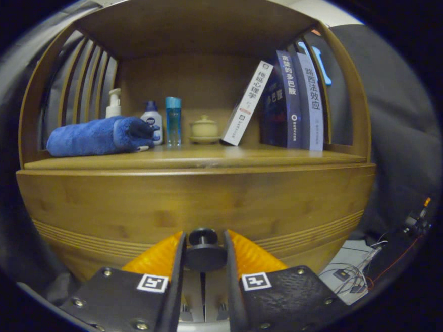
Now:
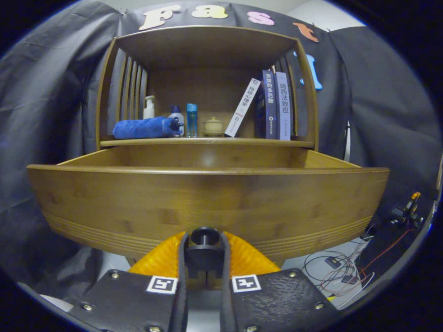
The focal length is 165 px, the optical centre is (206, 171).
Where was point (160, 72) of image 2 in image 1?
[135, 61]
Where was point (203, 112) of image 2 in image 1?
[189, 109]
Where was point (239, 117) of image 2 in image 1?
[245, 115]
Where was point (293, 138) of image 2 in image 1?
[326, 148]
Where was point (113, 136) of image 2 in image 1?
[48, 152]
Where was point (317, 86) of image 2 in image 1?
[327, 81]
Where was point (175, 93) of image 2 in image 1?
[153, 86]
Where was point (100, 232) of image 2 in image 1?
moved
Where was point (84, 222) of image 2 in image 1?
moved
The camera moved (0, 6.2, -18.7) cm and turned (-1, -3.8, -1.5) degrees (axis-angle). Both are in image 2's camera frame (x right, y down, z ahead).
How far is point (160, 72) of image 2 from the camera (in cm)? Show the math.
In image 1: (135, 61)
Lens distortion: too large to triangulate
Estimated depth ≈ 59.7 cm
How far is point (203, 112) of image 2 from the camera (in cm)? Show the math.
In image 1: (189, 109)
Lens distortion: too large to triangulate
Estimated depth ≈ 64.7 cm
